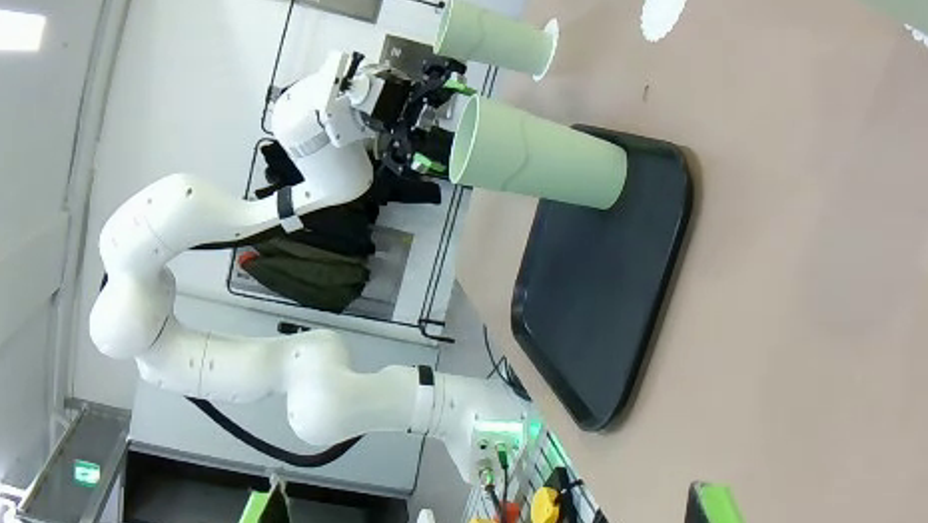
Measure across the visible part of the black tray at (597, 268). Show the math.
Real size ≈ 26.6 cm
Edges: (557, 397), (639, 136)
Size in the image = √((639 − 557)² + (397 − 136)²) = 274 px
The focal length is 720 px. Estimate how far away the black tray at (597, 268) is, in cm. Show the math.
Distance from the camera = focal length × real size ÷ size in the image = 720 × 26.6 ÷ 274 = 69.9 cm
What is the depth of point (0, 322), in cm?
314.2
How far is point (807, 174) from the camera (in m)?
0.43
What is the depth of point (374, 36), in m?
4.18
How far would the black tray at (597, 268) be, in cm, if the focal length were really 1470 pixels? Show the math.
Distance from the camera = focal length × real size ÷ size in the image = 1470 × 26.6 ÷ 274 = 142.7 cm
